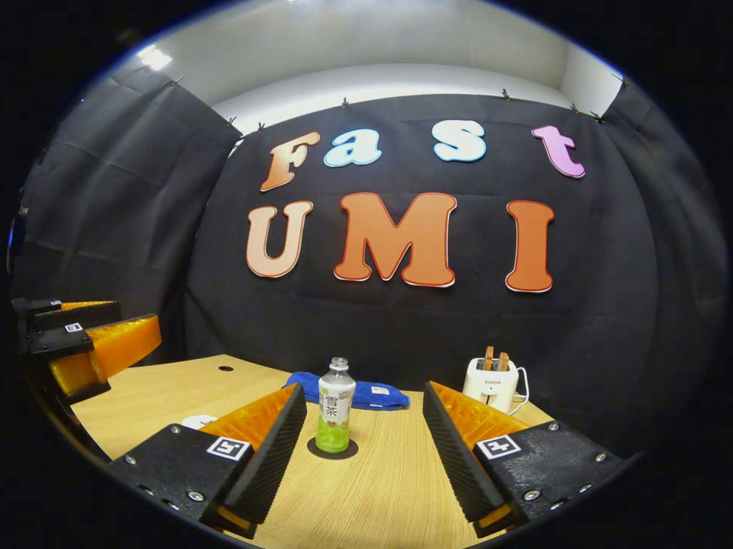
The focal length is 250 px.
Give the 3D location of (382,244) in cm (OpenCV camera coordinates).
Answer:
(4.6, -9.9, 70.3)

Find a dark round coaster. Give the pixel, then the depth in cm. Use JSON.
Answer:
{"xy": [347, 451], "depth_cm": 32.8}

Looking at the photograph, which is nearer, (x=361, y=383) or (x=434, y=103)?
(x=361, y=383)

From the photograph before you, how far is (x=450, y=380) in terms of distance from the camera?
0.61 meters

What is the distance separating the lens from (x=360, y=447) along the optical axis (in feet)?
1.15

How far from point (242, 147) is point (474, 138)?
4.097 feet

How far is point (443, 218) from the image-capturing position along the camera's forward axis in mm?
656

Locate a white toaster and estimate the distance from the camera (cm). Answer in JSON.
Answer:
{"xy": [491, 380], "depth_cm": 40.2}

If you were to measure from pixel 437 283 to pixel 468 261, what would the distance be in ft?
0.36

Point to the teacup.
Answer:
[199, 421]

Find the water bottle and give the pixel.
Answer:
(335, 415)

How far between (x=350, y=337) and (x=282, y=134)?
1.15m

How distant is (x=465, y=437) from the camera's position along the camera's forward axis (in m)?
0.07

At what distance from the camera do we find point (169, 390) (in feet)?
1.32

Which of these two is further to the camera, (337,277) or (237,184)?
(237,184)

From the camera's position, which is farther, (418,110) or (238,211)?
(238,211)

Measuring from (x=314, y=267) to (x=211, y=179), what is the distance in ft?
3.15

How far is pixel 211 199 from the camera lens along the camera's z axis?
1.10 m

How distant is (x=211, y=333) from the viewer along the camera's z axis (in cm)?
89.3

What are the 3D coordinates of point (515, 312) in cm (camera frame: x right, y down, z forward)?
(40.2, 11.2, 56.2)

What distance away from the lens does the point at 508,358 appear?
44.6 cm
